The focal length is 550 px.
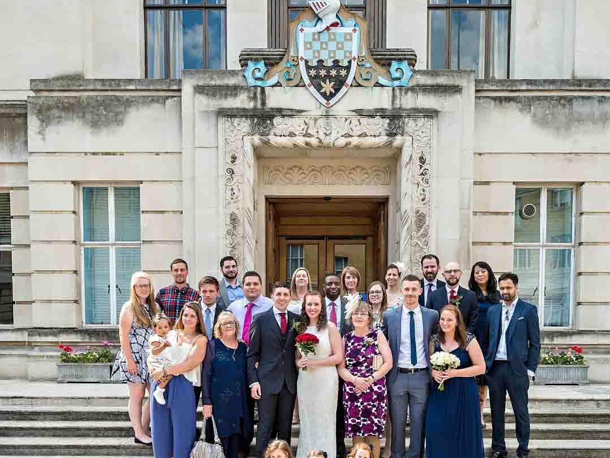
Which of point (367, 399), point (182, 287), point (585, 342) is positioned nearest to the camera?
point (367, 399)

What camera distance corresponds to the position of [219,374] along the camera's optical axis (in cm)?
574

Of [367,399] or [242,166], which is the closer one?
[367,399]

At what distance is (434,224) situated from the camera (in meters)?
9.25

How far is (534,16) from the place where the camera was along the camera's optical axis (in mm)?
11104

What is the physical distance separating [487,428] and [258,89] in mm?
6431

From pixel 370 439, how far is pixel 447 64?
27.6 feet

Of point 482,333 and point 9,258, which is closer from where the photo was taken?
point 482,333

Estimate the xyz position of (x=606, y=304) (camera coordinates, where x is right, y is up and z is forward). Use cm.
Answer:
(553, -138, 958)

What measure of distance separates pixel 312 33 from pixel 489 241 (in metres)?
4.78

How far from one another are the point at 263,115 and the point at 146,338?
461 cm

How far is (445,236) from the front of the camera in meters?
9.28

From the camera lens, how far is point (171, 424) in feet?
19.3

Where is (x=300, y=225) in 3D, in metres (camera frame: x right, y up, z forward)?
(-0.08, 0.04, 12.10)

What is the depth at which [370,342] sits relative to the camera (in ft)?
18.1

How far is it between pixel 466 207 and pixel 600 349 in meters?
3.60

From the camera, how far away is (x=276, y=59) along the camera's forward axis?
959 centimetres

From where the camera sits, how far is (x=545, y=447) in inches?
243

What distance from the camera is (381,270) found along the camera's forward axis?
1094cm

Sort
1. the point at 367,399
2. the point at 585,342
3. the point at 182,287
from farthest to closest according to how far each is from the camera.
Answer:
the point at 585,342
the point at 182,287
the point at 367,399

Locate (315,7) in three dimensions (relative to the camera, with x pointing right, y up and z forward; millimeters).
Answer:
(202, 3585, 9226)

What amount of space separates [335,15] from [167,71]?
13.6ft

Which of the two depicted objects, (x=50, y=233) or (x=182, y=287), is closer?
(x=182, y=287)
